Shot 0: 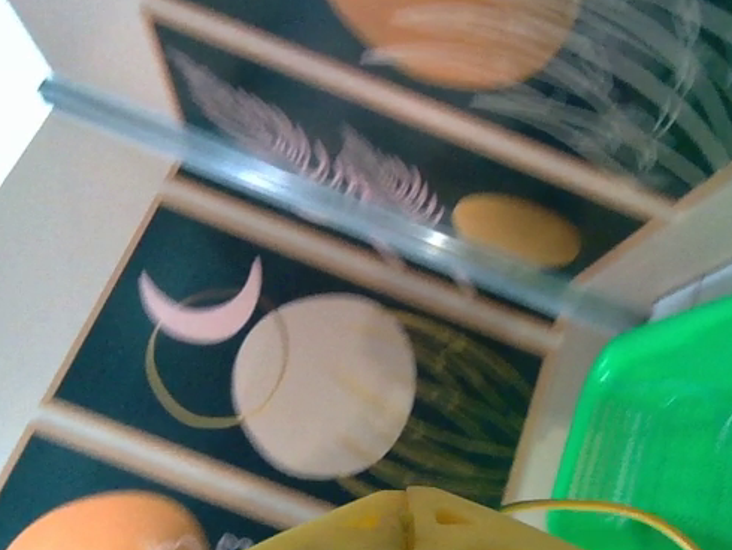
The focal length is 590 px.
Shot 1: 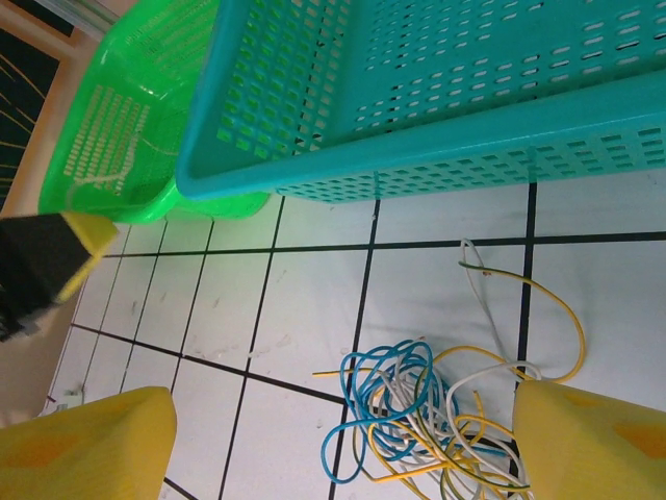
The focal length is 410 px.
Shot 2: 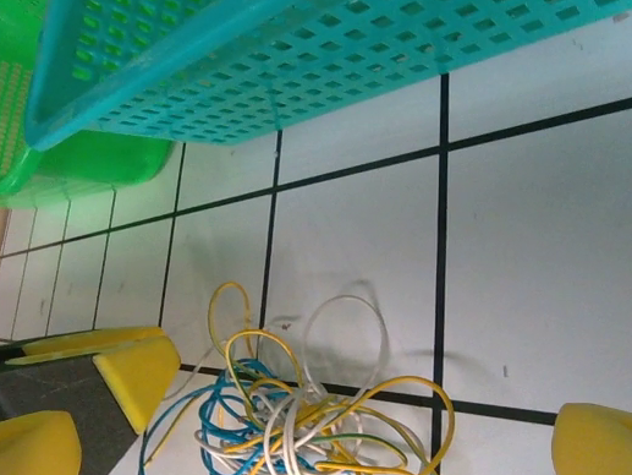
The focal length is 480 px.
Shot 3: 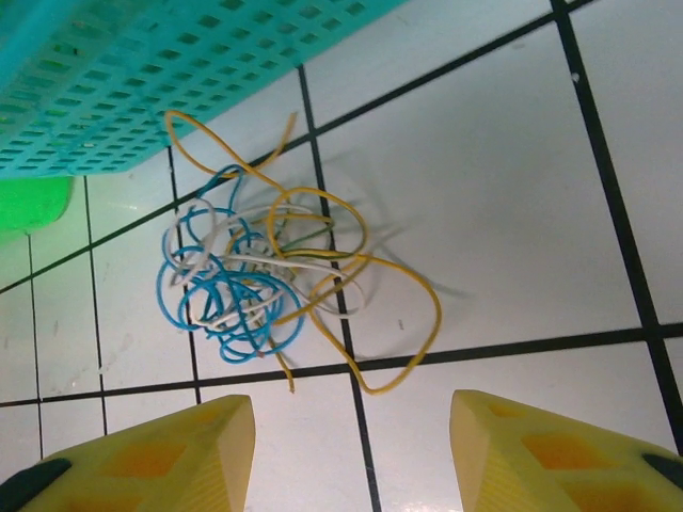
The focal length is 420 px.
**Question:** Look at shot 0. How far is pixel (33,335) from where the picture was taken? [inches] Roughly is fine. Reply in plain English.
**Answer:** Pixel (33,335) is at a depth of 31 in.

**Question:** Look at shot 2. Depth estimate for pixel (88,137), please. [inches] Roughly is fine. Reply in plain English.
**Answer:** The distance between the lens and pixel (88,137) is 11 in.

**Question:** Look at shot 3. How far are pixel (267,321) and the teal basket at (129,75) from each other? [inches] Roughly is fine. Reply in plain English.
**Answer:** The distance from pixel (267,321) to the teal basket at (129,75) is 4 in.

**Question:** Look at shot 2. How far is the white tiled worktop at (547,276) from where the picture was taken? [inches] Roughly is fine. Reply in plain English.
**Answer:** The white tiled worktop at (547,276) appears at a camera distance of 6 in.

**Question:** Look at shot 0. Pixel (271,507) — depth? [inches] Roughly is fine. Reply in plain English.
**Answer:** The distance between the lens and pixel (271,507) is 30 in.

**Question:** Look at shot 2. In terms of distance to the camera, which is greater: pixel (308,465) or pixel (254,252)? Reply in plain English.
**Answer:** Ranking pixel (308,465) and pixel (254,252) by depth, the farther comes out as pixel (254,252).

